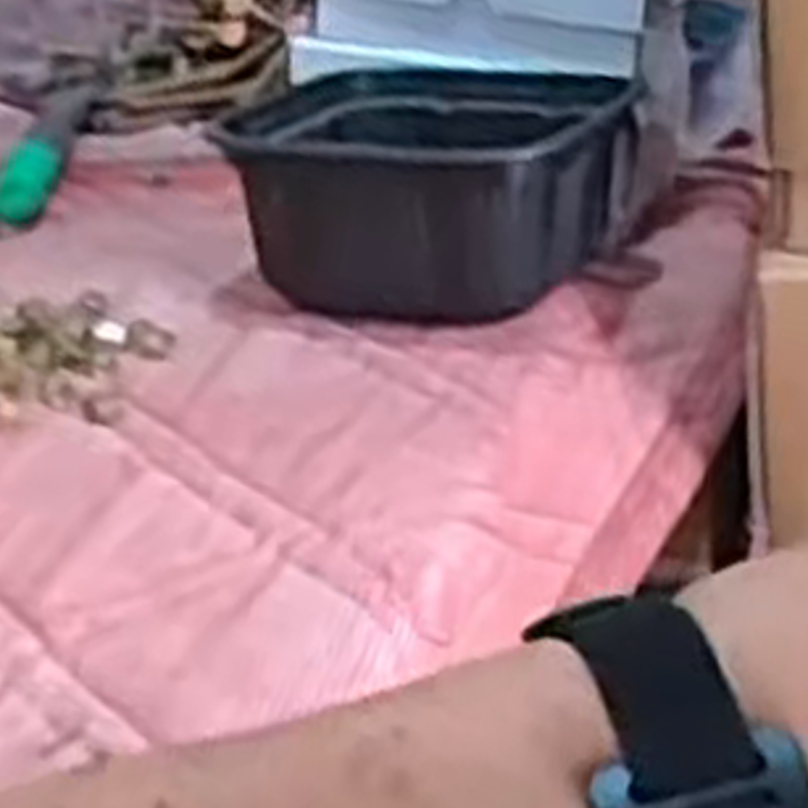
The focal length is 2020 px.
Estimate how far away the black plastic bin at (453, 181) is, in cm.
91.7
